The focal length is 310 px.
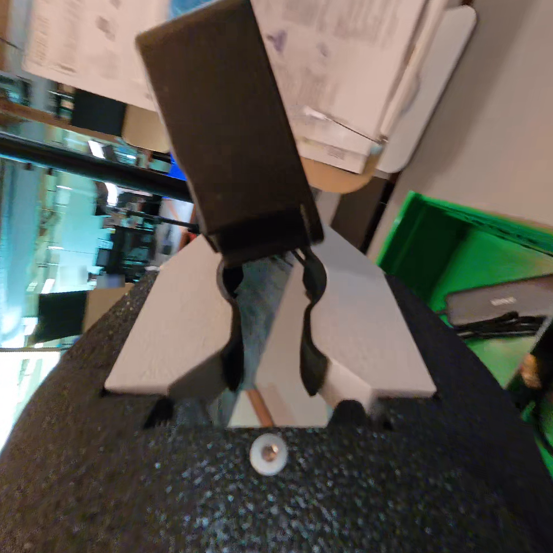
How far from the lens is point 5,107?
14.864ft

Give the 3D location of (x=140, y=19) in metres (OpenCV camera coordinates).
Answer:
(-0.158, -0.299, 0.320)

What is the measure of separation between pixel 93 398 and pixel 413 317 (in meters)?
0.08

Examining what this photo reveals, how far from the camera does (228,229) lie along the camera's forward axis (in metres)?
0.08

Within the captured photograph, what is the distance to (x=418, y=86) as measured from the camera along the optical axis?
42.3 cm

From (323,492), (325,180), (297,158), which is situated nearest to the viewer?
(323,492)

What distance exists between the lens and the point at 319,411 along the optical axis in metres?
0.56

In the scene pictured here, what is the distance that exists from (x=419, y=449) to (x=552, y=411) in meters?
0.33

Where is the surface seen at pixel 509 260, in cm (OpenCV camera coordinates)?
(24.1, -1.9, 32.2)

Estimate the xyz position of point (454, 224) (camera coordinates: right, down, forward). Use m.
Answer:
(0.202, -0.062, 0.347)

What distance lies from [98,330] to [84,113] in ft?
4.86

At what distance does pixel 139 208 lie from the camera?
143.21 inches

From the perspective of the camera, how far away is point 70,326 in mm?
1640

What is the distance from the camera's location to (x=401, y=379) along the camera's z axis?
0.07 meters

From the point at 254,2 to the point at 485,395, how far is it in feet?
1.35

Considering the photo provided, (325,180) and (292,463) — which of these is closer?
(292,463)

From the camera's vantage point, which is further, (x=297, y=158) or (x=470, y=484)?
(x=297, y=158)

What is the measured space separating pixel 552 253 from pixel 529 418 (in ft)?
0.50

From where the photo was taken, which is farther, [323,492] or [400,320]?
[400,320]

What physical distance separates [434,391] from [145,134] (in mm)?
1628

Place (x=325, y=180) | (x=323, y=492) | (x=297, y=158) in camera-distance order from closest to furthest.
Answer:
(x=323, y=492)
(x=297, y=158)
(x=325, y=180)

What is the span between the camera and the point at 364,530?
47 mm

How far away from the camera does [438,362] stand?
0.238 ft
